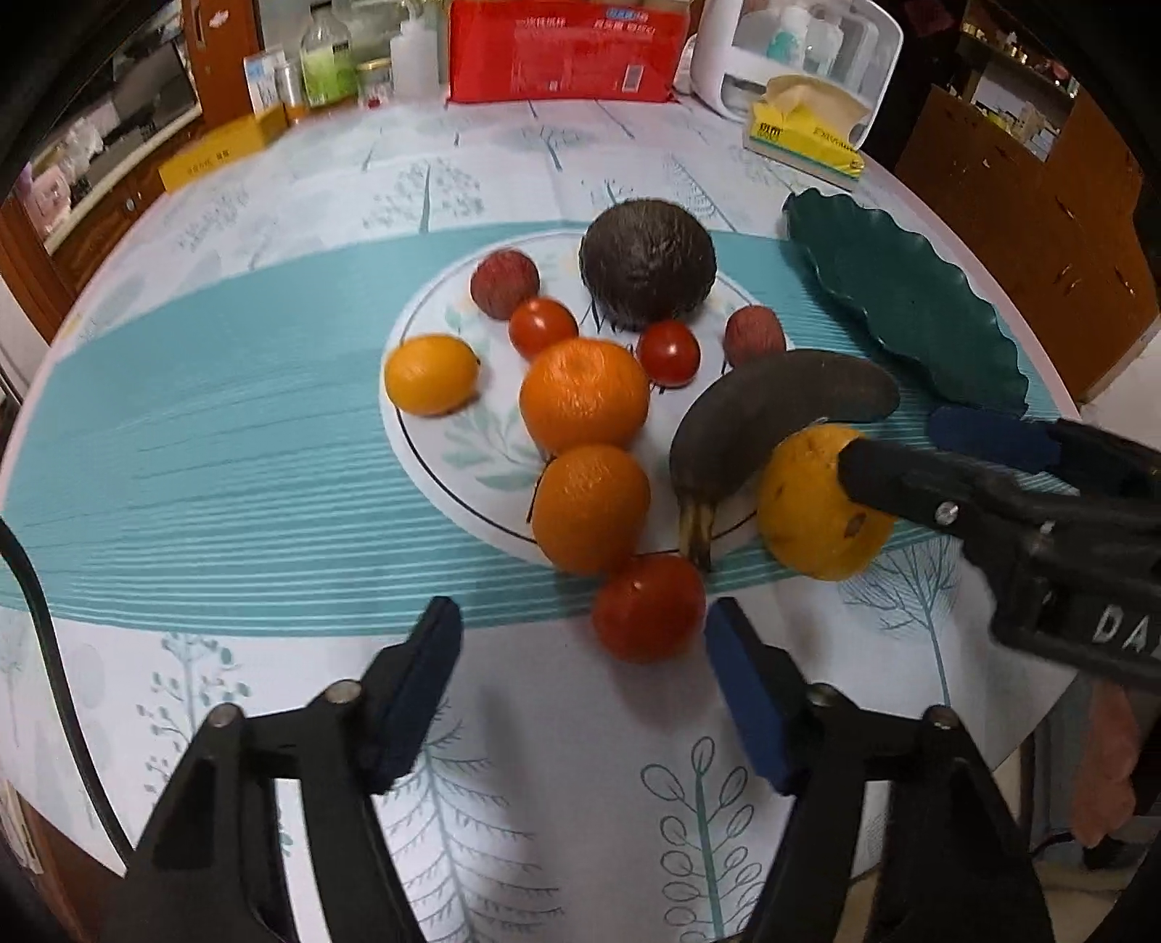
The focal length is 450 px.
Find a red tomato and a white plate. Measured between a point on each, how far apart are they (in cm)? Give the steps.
Red tomato: at (648, 608), depth: about 12.0 cm
White plate: at (465, 465), depth: about 16.4 cm
Offset in the image plane: about 7.5 cm
Depth offset = 16.4 - 12.0 = 4.4 cm
Total distance = sqrt(offset in the image plane^2 + depth offset^2) = sqrt(7.5^2 + 4.4^2) = 8.7 cm
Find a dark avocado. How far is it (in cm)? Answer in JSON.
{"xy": [648, 273], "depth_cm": 16.3}
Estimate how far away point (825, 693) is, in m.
0.072
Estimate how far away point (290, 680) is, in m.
0.123
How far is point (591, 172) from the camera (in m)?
0.281
